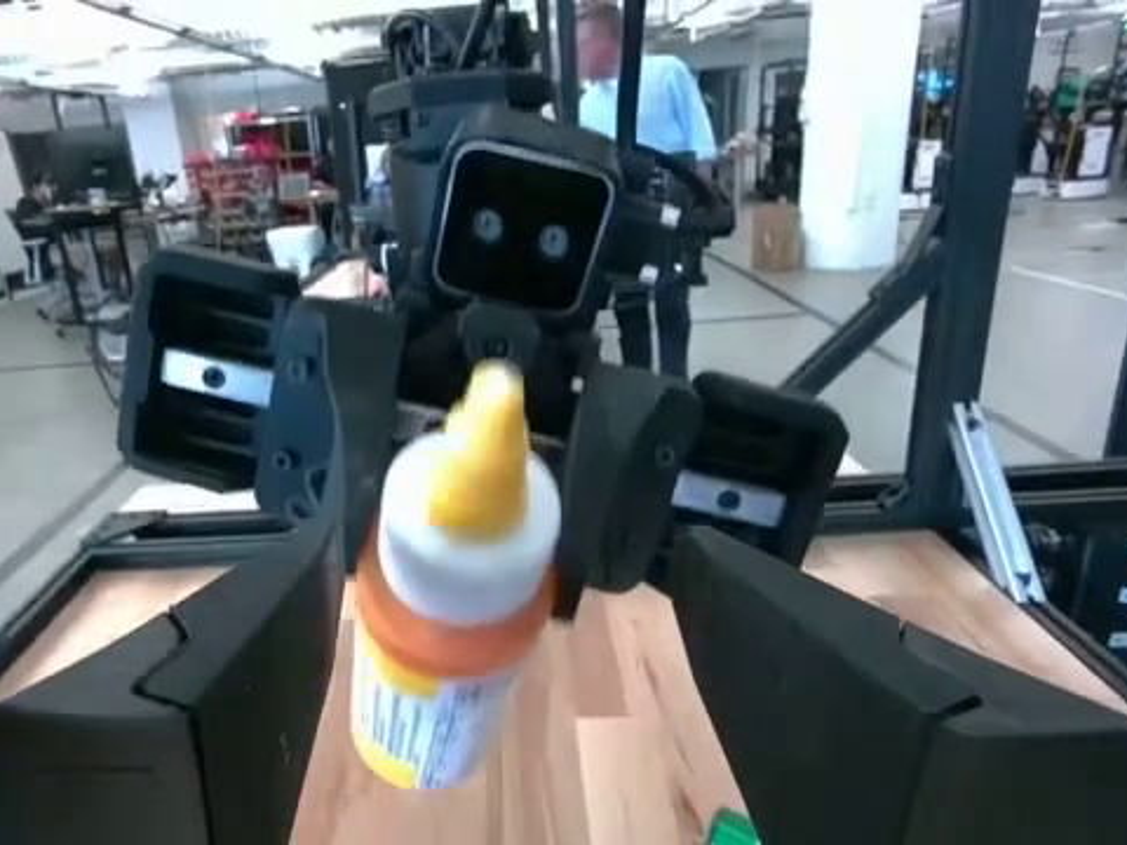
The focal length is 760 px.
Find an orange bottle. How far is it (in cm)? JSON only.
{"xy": [456, 573], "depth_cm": 11.5}
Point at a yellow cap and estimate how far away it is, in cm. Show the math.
Position in the image: (477, 484)
Edges: (444, 448), (526, 452)
Span in the image = √((526 - 444)² + (452 - 448)²) = 82 px
True span ≈ 1.2 cm
Depth = focal length · true span / span in the image = 760 · 1.2 / 82 = 11.1 cm
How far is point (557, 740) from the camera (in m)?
0.45
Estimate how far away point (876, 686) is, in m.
0.06
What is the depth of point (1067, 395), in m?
3.04
